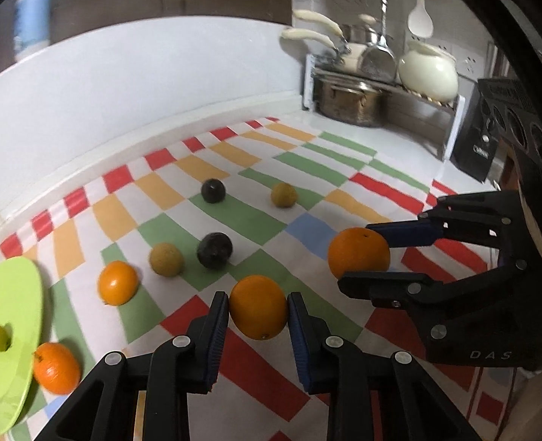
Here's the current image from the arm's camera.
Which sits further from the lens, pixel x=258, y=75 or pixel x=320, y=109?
It would be pixel x=320, y=109.
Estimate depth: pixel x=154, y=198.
About 25.9cm from the camera.
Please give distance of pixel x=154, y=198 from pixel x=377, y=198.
The distance is about 27.8cm.
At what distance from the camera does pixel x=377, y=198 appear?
Roughly 27.4cm from the viewpoint.
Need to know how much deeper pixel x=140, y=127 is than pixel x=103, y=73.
9.6cm, approximately.
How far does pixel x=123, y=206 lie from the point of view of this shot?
It's 24.7cm away.
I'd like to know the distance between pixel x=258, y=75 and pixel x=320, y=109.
About 20.2cm apart.
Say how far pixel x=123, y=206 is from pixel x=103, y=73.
Around 20.6cm.
